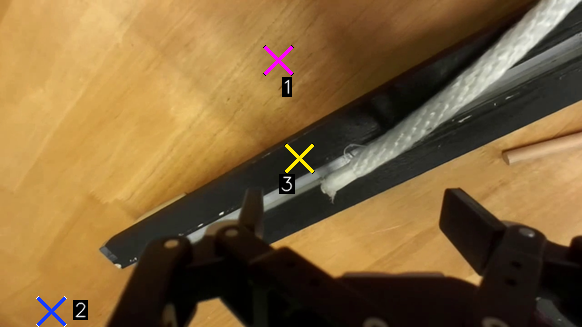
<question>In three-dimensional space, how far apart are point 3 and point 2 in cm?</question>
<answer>39.8 centimeters</answer>
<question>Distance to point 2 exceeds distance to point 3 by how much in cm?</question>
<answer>17.7 centimeters</answer>
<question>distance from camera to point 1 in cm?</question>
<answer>26.5 centimeters</answer>
